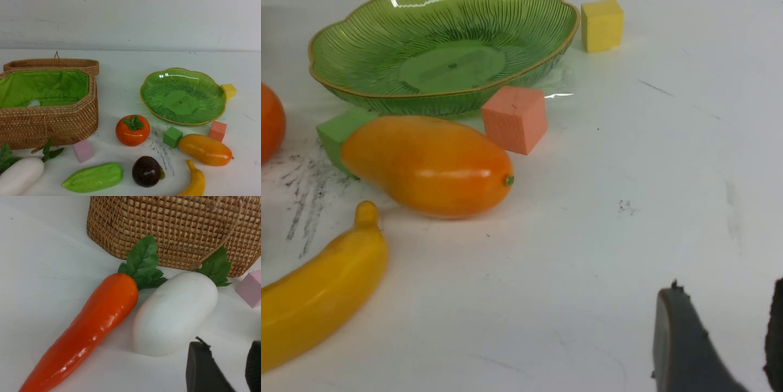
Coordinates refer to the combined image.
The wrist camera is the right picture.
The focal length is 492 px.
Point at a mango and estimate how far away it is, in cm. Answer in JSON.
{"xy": [427, 167], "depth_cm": 28.7}
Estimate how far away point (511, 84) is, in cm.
38.9
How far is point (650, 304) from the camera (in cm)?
26.4
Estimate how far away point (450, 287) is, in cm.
28.5
